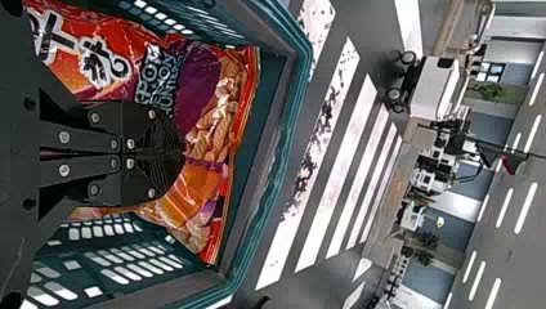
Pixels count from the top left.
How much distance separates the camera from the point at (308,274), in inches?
The camera is 132.1 in from the point at (308,274).
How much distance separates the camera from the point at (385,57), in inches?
The camera is 127.5 in from the point at (385,57).
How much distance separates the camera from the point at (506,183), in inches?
The camera is 353.9 in from the point at (506,183).
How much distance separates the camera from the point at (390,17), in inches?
The camera is 111.3 in from the point at (390,17).
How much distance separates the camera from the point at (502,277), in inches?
The camera is 242.8 in from the point at (502,277).
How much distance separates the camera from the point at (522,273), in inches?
The camera is 207.7 in from the point at (522,273).
